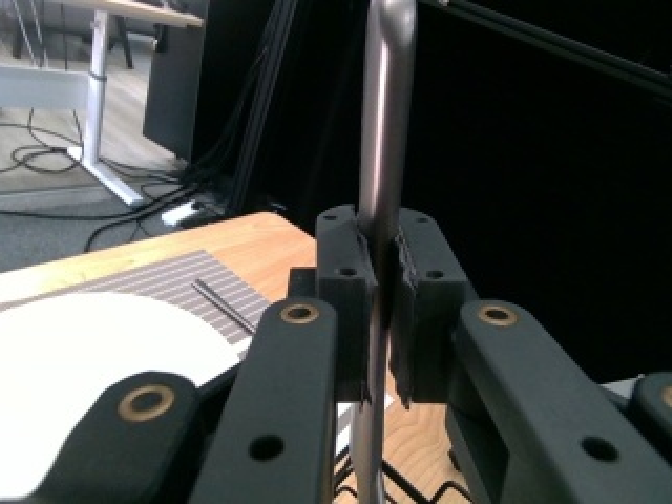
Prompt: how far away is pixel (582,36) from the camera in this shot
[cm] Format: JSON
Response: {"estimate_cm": 112.3}

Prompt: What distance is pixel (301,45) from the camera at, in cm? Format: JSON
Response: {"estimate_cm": 152.7}

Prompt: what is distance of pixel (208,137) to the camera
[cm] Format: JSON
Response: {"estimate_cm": 191.5}

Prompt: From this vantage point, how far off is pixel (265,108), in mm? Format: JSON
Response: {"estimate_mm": 1589}

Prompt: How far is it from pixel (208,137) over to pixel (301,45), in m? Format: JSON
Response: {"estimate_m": 0.608}

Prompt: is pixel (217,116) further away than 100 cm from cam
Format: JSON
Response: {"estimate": true}

